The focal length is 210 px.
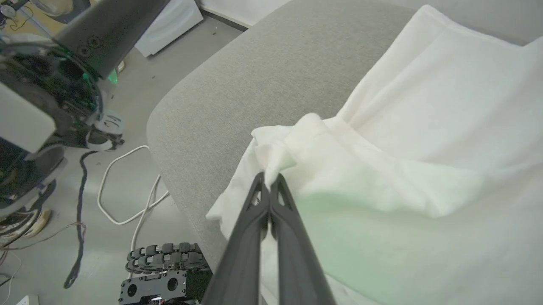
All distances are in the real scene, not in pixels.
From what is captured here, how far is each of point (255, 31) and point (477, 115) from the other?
376 mm

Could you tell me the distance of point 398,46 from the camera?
26.5 centimetres

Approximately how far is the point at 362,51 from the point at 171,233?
0.714m

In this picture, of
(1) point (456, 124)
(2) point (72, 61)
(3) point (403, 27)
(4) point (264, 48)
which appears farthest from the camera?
(4) point (264, 48)

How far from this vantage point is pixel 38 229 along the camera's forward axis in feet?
2.941

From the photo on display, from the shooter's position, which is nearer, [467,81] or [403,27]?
[467,81]

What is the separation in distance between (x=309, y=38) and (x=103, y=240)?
94.8 centimetres

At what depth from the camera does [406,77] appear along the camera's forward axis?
0.788 feet

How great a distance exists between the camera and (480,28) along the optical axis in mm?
323

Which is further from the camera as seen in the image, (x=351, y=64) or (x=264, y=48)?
(x=264, y=48)

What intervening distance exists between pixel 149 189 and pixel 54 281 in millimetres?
496

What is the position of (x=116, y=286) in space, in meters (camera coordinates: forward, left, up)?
(0.651, 0.497, -0.436)

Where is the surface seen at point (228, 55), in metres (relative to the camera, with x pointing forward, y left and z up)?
(0.395, 0.080, 0.184)

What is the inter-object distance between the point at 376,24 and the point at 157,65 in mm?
1310

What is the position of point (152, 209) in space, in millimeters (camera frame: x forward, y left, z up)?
(740, 419, -205)

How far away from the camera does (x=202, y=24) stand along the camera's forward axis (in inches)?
52.54

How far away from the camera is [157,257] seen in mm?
434

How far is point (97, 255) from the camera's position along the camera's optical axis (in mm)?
729

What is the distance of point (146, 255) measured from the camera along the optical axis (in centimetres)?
43.8

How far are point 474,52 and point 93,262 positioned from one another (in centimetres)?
112.7

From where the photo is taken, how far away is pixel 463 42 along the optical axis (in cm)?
25.3

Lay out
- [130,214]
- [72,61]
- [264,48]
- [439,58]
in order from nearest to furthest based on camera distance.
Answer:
[72,61] < [439,58] < [264,48] < [130,214]
